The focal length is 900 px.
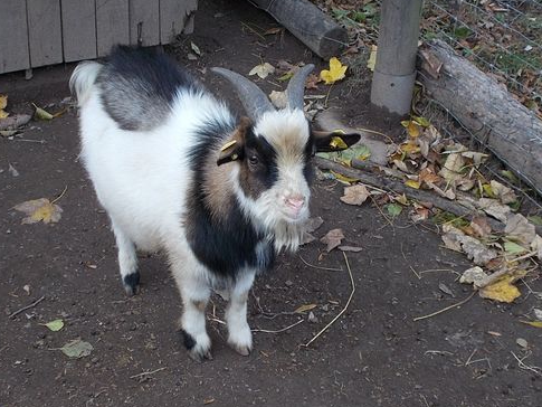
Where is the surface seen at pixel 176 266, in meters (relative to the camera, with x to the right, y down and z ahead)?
(-0.39, 0.26, 3.74)

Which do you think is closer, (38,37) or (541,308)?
(541,308)

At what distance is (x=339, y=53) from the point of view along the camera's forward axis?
610 cm

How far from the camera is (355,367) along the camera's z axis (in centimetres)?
392

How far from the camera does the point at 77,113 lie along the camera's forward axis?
570 centimetres

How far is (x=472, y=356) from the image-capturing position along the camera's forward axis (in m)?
4.04

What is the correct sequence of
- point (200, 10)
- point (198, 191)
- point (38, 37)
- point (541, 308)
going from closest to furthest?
point (198, 191) → point (541, 308) → point (38, 37) → point (200, 10)

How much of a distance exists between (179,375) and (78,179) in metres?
1.70

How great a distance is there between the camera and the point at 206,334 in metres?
3.92

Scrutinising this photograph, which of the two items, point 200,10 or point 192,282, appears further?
point 200,10

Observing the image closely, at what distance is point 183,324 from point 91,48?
8.59ft

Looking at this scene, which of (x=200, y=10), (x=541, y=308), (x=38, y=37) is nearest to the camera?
(x=541, y=308)

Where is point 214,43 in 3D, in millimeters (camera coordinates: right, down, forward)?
(-405, -1140, 6395)

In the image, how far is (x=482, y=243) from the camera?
15.4 feet

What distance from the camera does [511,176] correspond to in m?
5.10

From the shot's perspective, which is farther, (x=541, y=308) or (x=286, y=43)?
(x=286, y=43)

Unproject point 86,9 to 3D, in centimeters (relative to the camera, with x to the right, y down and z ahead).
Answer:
(-117, -123, 572)

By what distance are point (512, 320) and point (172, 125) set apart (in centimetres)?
186

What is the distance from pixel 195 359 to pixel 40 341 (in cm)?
68

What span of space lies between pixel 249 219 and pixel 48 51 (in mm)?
2777

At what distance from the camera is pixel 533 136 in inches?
194

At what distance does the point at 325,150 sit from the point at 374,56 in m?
2.54

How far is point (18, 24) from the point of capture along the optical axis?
5.52 m
